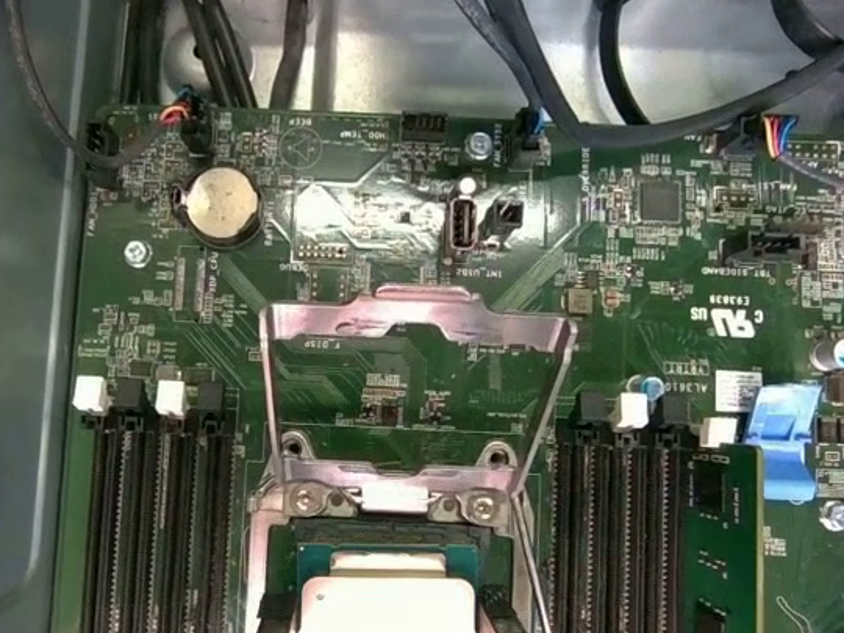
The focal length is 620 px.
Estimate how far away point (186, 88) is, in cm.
15.9
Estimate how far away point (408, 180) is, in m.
0.175
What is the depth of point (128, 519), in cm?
16.4
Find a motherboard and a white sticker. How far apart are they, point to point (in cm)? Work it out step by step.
Motherboard: at (682, 269), depth ≈ 17.3 cm
White sticker: at (736, 388), depth ≈ 17.0 cm
Gap in the image plane ≈ 3.6 cm
Depth gap = 17.3 − 17.0 = 0.3 cm
Distance = √(gap in the image plane² + depth gap²) = √(3.6² + 0.3²) = 3.6 cm
